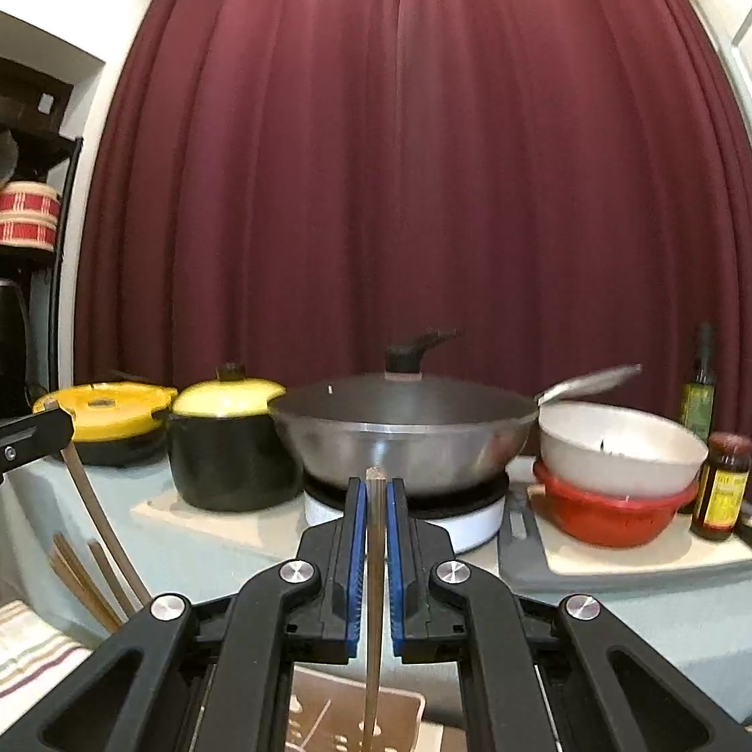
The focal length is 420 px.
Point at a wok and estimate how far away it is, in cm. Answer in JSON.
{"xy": [437, 432], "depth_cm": 36.5}
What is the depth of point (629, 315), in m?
0.71
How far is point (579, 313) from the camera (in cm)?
73.9
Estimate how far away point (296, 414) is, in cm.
42.2
